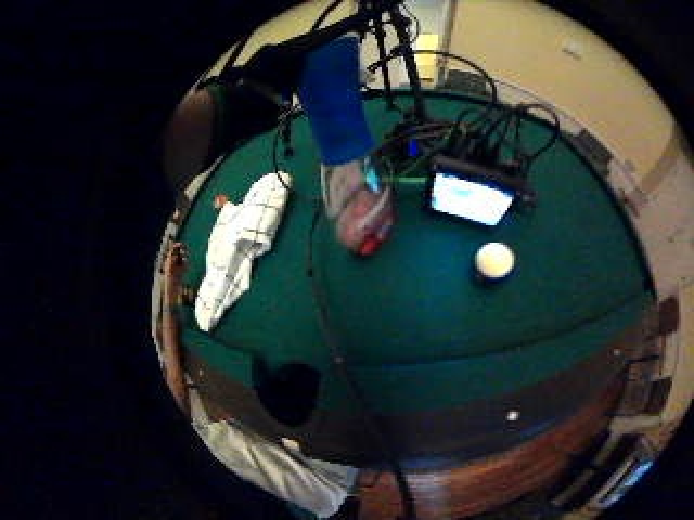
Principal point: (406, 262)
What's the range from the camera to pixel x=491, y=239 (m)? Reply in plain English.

0.290 metres, roughly.

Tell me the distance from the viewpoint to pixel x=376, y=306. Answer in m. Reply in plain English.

Somewhere near 0.236 metres.

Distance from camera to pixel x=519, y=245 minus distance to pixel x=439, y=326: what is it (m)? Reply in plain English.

0.060 metres, approximately.

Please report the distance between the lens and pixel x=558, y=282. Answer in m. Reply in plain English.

About 0.254 metres.

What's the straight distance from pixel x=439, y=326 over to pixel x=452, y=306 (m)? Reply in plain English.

It's about 0.033 metres.

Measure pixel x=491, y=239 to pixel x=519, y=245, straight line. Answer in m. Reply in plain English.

About 0.061 metres, straight-line.

